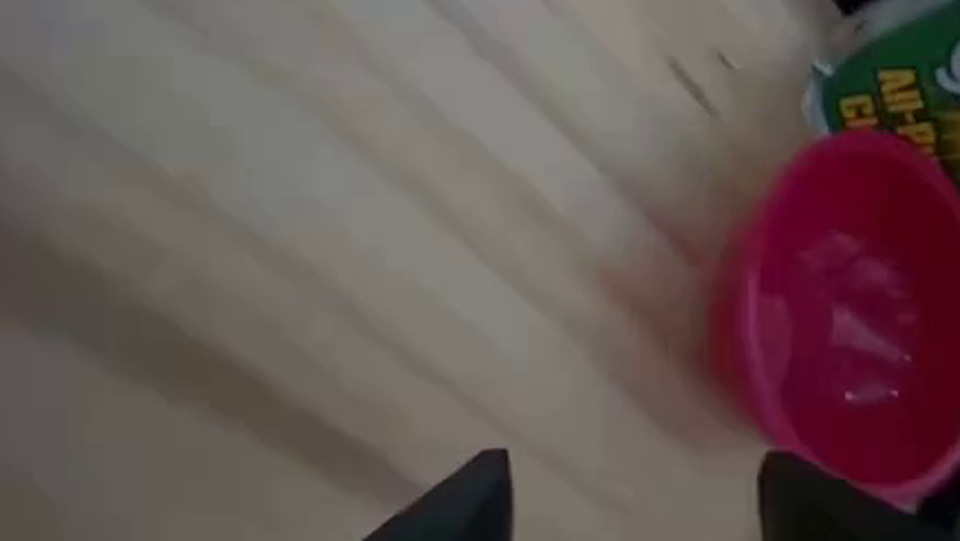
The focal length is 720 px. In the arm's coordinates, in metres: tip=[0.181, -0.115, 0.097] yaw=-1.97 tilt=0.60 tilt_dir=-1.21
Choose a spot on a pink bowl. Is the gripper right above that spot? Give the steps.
Pink bowl: pixel (861, 343)
Going straight down, the gripper lands at: (435, 425)
Error right in the image ~ 0.143 m
Error up in the image ~ 0.027 m
Image right, in the arm's axes = (cos(yaw), sin(yaw)) = (cos(-1.97), sin(-1.97)) = (-0.389, -0.921)
Image up, in the arm's axes = (-sin(yaw), cos(yaw)) = (0.921, -0.389)
Move = error right * image right + error up * image up = 0.143 * (-0.389, -0.921) + 0.027 * (0.921, -0.389) = (-0.031, -0.142) m
Target = tip + move = (0.181, -0.115) + (-0.031, -0.142) = (0.150, -0.257) m
Length of the move = sqrt((-0.031)**2 + (-0.142)**2) = 0.145 m
Lined up (within 0.02 m)? 0.145 >= 0.02, so no
